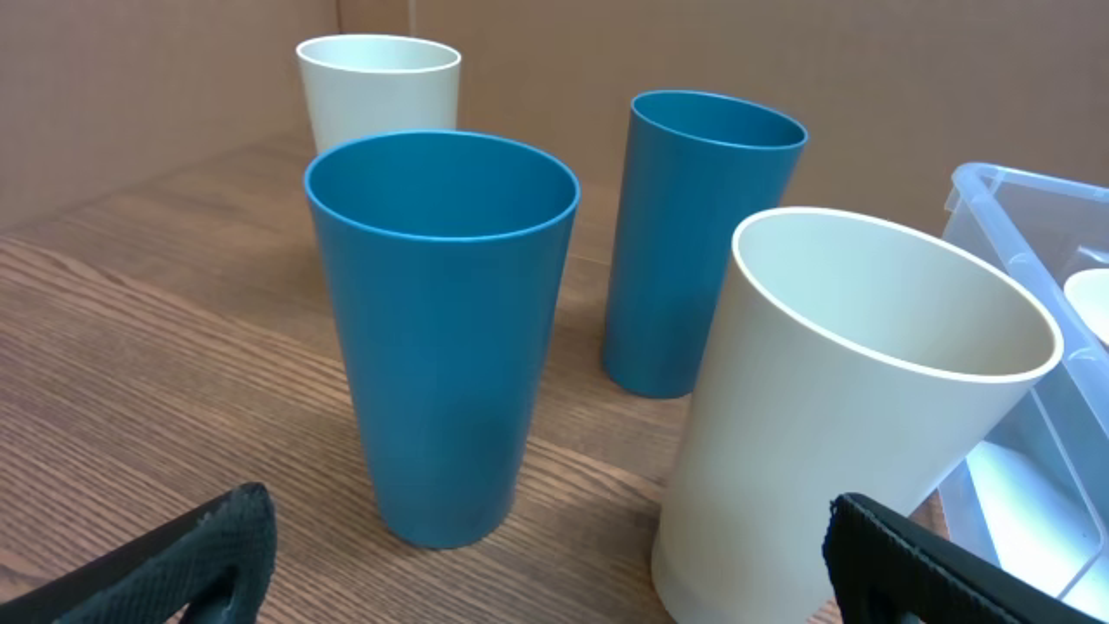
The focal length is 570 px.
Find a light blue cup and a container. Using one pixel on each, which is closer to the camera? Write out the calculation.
Light blue cup: pixel (444, 205), depth ≈ 23.8 cm
Container: pixel (1026, 491), depth ≈ 32.2 cm
Compare the depths: 23.8 < 32.2
Closer to the camera: light blue cup
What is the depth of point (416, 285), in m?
0.164
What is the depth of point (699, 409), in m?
0.194
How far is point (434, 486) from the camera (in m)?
0.227
